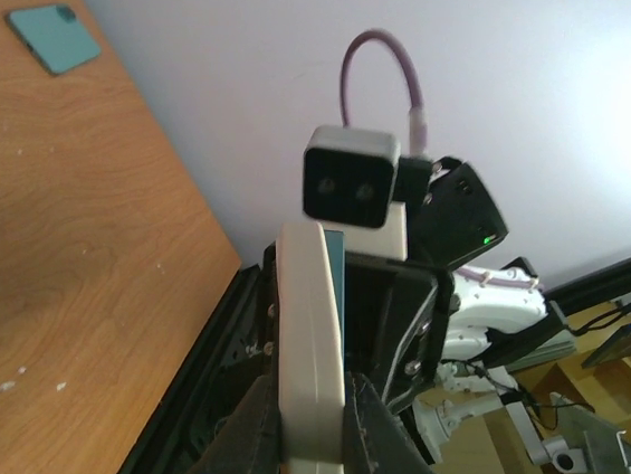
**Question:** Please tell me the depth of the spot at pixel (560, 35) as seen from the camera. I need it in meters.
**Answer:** 0.630 m.

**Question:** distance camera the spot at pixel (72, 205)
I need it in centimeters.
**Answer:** 41.3 cm.

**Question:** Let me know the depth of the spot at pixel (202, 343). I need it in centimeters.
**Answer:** 51.4 cm.

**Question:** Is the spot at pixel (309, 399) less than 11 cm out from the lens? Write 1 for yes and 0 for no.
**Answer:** 1

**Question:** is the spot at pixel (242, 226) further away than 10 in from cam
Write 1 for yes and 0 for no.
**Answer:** 1

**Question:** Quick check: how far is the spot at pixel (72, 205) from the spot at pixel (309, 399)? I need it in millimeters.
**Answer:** 413 mm.

